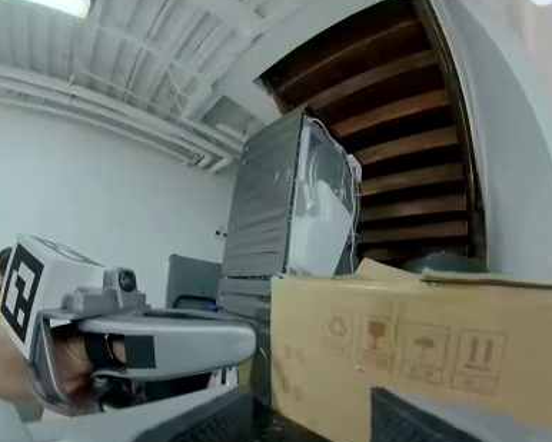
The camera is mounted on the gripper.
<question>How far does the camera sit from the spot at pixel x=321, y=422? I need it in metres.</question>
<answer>about 0.247 m</answer>
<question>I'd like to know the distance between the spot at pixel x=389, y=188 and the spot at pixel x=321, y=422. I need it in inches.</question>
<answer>about 76.7 in</answer>
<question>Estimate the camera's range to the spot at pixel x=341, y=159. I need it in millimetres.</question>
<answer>about 1215 mm</answer>
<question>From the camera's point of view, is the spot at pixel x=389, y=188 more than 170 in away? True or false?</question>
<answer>false</answer>
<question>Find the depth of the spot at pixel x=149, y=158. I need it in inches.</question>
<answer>about 94.8 in</answer>
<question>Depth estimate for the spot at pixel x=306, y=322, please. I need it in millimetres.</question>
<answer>about 315 mm</answer>
